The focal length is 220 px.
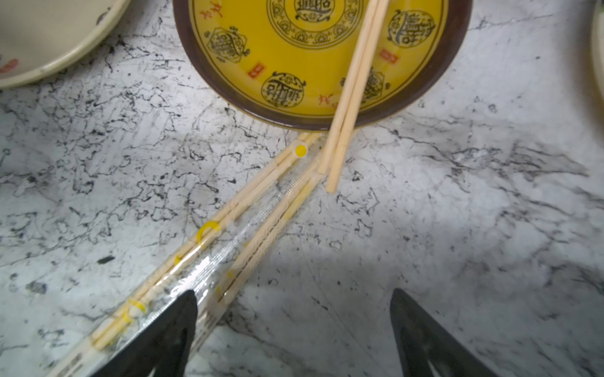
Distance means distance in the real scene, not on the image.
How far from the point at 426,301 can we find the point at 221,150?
130mm

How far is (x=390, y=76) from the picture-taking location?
0.384 ft

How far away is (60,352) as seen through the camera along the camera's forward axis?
0.351 ft

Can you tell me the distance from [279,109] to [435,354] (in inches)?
4.29

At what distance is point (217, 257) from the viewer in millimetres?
114

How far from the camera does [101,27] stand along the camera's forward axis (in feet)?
0.36

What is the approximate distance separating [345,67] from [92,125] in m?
0.15

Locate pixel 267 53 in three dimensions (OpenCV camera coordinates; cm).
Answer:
(-2.0, -7.4, 12.3)

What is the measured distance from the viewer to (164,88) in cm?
12.4

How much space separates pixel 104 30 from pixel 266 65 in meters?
0.09

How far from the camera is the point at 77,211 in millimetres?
115

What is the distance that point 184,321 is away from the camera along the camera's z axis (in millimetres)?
86

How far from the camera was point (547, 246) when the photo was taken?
0.12 m

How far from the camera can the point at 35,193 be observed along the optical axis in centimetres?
11.6

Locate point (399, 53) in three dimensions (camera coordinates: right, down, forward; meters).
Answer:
(0.054, -0.070, 0.120)

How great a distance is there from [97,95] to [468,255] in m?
0.22

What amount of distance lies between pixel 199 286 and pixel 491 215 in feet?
0.51

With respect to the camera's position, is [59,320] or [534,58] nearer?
[59,320]

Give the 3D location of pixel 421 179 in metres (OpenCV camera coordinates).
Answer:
(0.064, -0.005, 0.120)
